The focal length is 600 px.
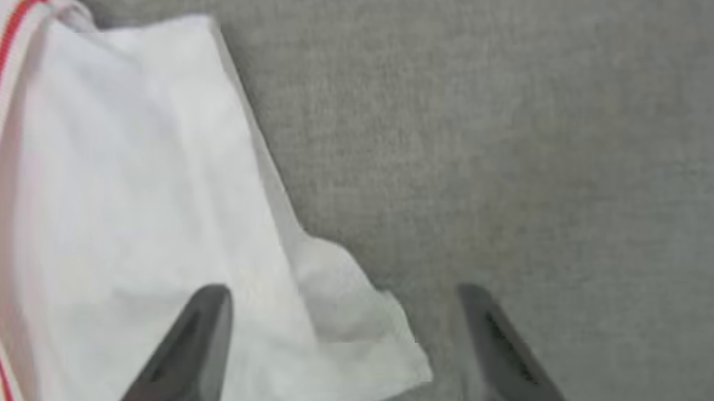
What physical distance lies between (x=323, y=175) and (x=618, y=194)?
0.079 m

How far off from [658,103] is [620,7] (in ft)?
0.086

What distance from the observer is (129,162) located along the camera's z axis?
6.04 inches

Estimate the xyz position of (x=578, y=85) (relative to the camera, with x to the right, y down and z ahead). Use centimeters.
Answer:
(5.7, -2.9, 16.0)

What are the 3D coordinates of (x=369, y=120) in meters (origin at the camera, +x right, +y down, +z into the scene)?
(0.003, -0.021, 0.163)

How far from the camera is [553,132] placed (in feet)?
0.527

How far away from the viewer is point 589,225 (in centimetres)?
16.1

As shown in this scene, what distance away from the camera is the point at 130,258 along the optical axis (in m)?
0.153

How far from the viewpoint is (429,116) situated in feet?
0.531

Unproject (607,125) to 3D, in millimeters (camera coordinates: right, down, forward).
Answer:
(65, -19, 160)

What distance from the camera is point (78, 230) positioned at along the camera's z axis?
15.4 cm

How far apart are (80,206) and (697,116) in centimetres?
16.2

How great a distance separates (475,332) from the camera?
0.096 meters

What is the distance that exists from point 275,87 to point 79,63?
0.168ft

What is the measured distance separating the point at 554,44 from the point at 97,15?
12.3cm

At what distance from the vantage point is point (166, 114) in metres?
0.155

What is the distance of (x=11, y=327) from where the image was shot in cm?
16.2
